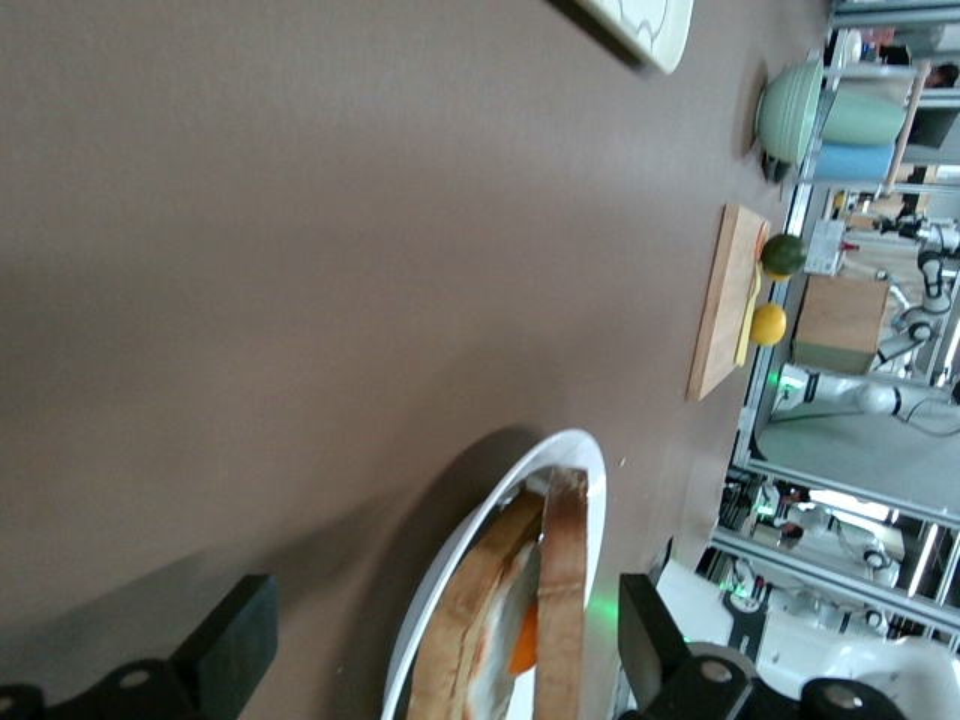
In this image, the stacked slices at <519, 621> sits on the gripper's right.
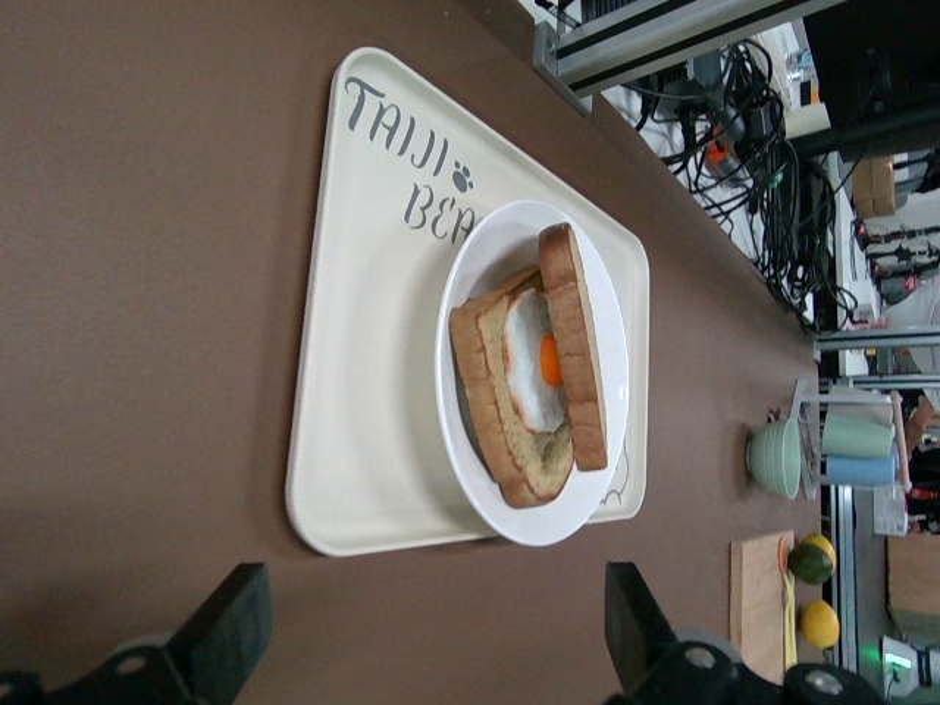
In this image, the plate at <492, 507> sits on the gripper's right.
